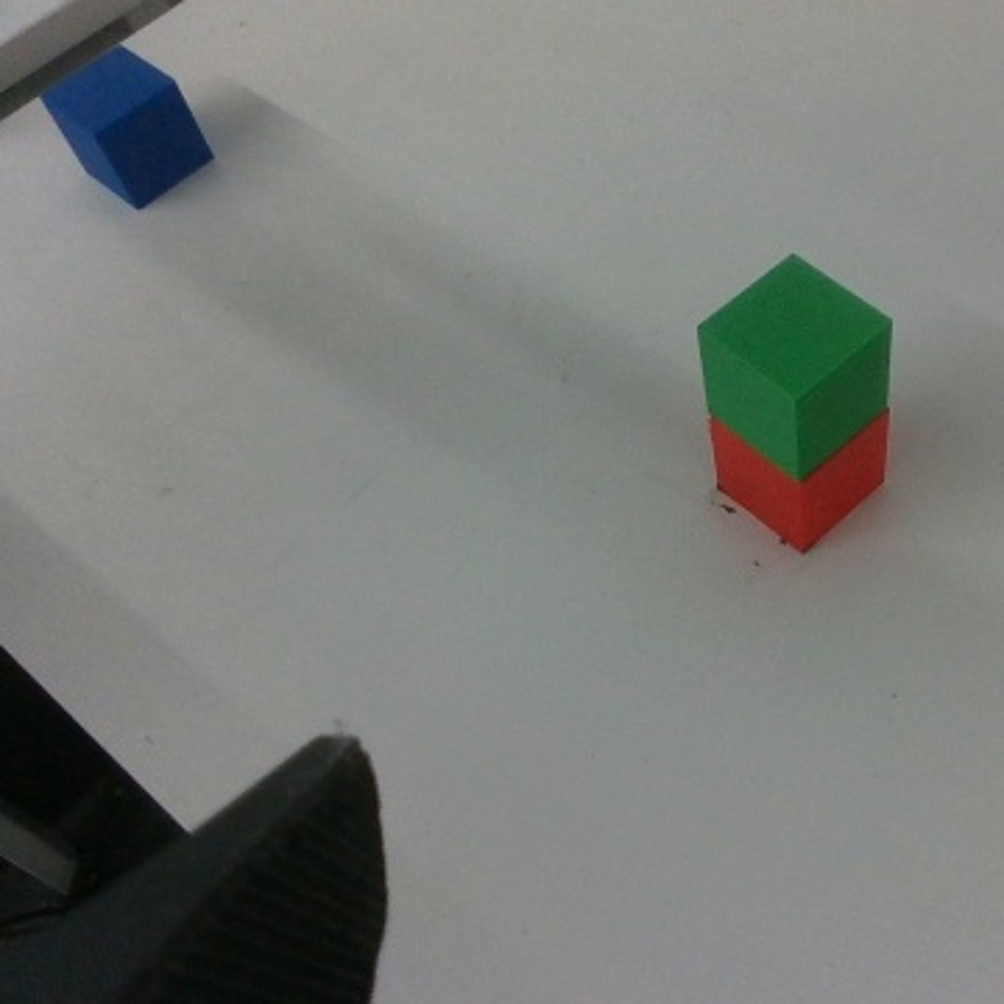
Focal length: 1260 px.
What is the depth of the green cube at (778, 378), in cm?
47.2
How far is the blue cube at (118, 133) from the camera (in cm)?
66.7
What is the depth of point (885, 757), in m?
0.458
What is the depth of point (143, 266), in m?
0.628
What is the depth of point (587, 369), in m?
0.566
